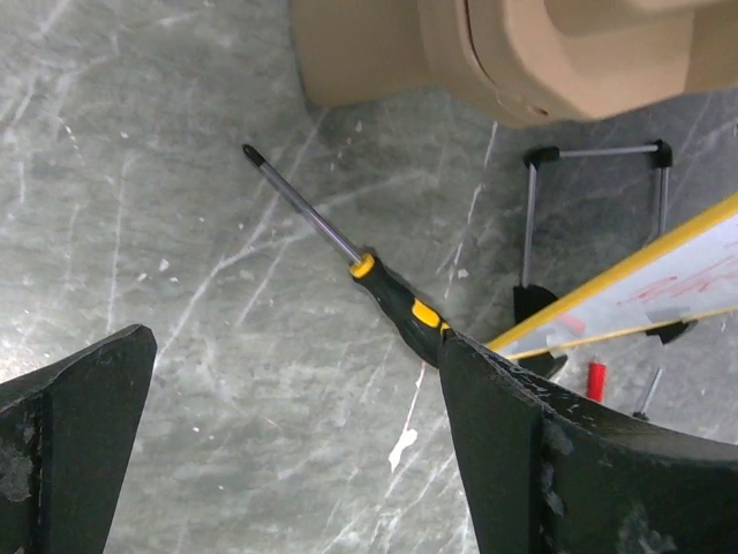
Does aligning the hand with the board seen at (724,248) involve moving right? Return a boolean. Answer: True
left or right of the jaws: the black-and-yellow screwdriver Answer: Pretty sure it's right.
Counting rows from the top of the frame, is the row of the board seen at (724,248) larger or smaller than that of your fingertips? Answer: The row number is smaller for the board seen at (724,248).
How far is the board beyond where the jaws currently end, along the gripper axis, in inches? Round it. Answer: Around 3 inches to go.
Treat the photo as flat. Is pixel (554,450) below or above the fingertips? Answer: Pixel (554,450) appears below the fingertips in the photo.
